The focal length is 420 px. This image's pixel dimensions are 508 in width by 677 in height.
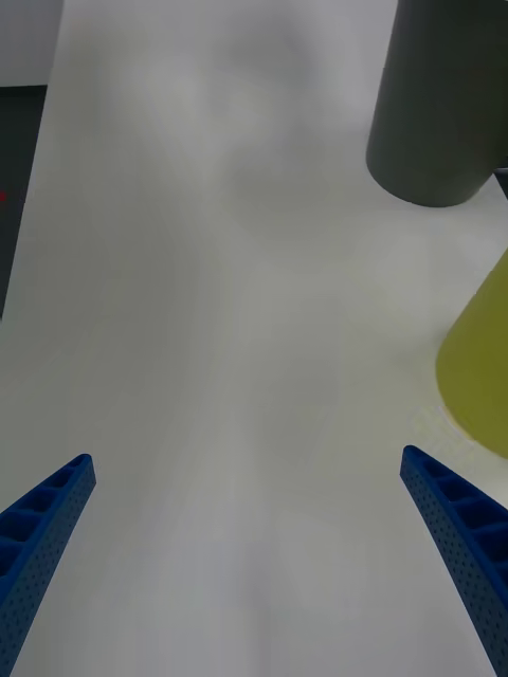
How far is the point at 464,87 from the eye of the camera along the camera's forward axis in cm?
38.7

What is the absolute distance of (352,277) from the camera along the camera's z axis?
46.9 centimetres

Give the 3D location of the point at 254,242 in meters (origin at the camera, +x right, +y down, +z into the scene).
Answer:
(0.005, -0.115, 0.484)

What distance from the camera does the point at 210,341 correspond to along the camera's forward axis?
417 mm

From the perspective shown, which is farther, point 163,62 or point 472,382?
point 163,62

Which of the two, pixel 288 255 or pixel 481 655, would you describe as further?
pixel 288 255

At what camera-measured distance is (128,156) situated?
0.529 meters

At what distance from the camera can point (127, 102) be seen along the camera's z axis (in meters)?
0.579

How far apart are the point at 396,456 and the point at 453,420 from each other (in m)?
0.070

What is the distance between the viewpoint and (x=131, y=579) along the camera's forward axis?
314 mm

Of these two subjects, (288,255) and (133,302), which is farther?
(288,255)

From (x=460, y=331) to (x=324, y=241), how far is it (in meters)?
0.192

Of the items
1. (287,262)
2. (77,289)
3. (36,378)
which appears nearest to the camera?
(36,378)

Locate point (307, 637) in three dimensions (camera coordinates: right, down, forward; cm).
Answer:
(4.3, 22.1, 30.8)

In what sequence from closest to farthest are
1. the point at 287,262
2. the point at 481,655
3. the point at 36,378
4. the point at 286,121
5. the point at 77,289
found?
the point at 481,655
the point at 36,378
the point at 77,289
the point at 287,262
the point at 286,121

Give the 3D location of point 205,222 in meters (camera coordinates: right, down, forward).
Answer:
(-0.052, -0.140, 0.489)

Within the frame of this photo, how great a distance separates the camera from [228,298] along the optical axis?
1.454 feet

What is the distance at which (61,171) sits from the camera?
1.643ft

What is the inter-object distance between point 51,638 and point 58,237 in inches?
14.62

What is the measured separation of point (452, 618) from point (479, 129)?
1.474 ft

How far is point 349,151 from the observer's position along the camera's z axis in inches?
22.49

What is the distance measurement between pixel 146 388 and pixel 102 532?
0.410ft

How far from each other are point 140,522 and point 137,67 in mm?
634
